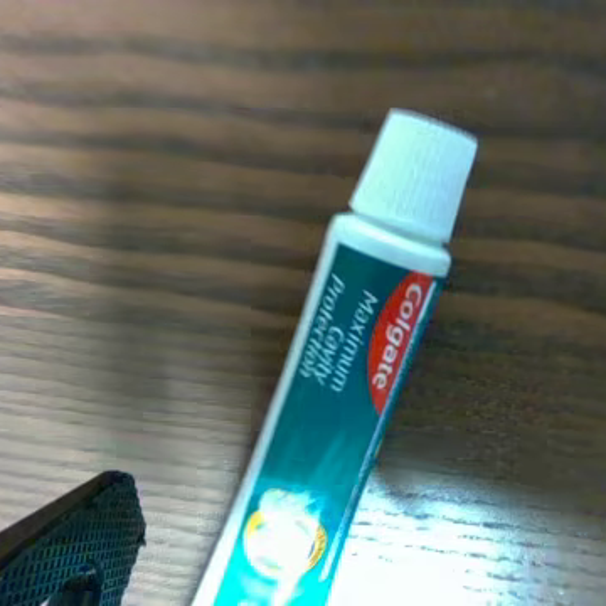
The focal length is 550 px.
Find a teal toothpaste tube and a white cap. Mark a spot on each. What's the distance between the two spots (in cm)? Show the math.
Teal toothpaste tube: at (382, 263), depth ≈ 8.8 cm
White cap: at (413, 182), depth ≈ 8.8 cm
Offset across the image ≈ 1.4 cm
Depth offset = 8.8 - 8.8 = 0.0 cm
Distance = √(offset across the image² + depth offset²) = √(1.4² + 0.0²) = 1.4 cm
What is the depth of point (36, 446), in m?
0.12
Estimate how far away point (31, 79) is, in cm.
11.4
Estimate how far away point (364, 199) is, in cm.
9.0
